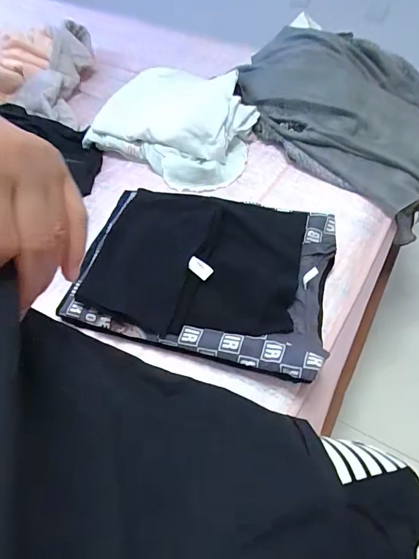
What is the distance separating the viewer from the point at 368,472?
40.5 centimetres

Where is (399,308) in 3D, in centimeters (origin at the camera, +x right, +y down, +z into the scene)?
(60.7, 9.3, 122.4)

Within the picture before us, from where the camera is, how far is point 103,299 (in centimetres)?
54.3

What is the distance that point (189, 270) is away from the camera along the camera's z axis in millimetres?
554

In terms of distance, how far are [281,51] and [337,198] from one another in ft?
1.103

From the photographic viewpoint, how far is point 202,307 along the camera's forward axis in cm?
53.7

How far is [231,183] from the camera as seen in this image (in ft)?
2.355

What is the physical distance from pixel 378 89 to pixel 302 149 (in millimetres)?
192

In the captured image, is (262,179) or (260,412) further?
(262,179)

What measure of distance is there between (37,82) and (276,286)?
64.9 centimetres

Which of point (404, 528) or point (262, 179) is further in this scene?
point (262, 179)

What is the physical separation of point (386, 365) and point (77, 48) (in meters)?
1.223

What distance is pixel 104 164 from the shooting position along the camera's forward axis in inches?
29.37

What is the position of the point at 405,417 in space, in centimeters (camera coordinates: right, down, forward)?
(62.1, 43.7, 121.5)

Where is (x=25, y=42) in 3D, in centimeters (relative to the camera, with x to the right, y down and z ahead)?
(-37.6, -48.4, 78.3)

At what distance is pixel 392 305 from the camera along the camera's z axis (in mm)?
1228

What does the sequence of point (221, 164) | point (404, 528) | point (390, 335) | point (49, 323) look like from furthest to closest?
point (390, 335) → point (221, 164) → point (404, 528) → point (49, 323)

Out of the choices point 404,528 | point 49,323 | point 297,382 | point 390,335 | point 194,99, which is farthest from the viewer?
point 390,335

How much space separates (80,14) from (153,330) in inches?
32.12

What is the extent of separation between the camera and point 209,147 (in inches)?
28.47

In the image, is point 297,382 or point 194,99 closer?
point 297,382

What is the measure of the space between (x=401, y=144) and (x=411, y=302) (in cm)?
63.5

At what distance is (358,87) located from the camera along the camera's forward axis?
2.413 feet
